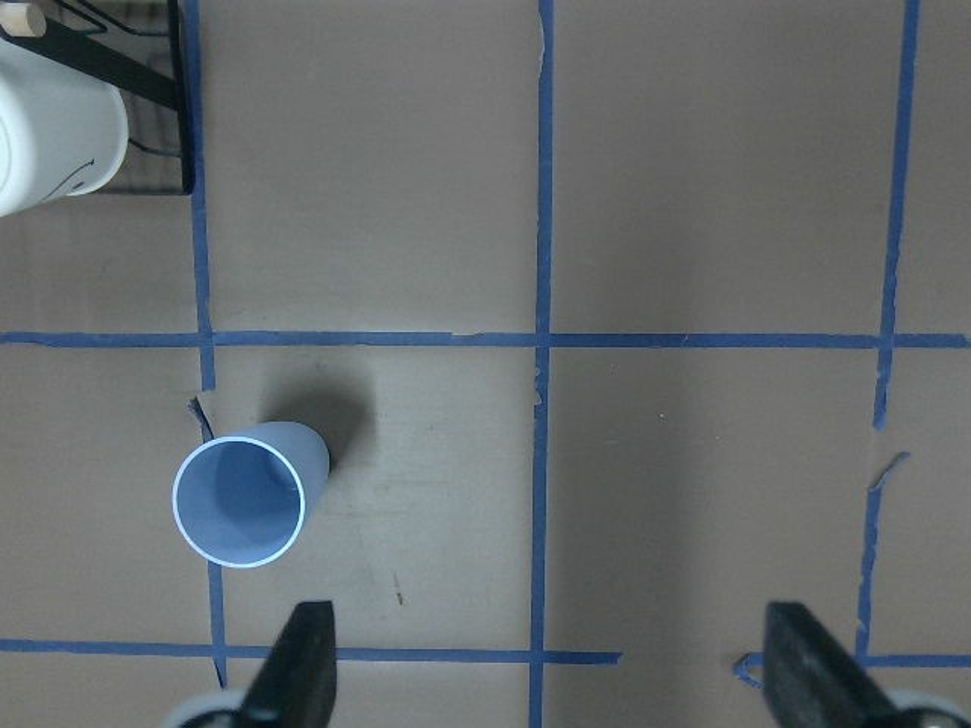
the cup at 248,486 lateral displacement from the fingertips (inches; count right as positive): -7.3
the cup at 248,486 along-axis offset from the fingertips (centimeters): 32.7
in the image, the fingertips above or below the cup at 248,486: below
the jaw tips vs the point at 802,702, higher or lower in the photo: higher
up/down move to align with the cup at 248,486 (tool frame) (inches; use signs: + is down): 2.5
